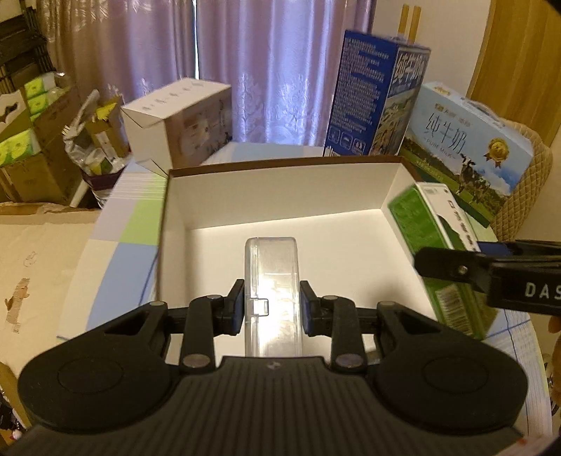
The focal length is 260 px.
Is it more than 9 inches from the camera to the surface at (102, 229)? Yes.
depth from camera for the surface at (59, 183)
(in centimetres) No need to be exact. Close to 76 centimetres.
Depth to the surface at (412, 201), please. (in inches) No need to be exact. That's 6 inches.
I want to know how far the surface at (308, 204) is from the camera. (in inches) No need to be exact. I'd say 16 inches.
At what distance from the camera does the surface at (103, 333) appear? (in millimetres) I'd say 63 millimetres.
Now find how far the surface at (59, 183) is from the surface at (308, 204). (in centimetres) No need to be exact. Roughly 98 centimetres.
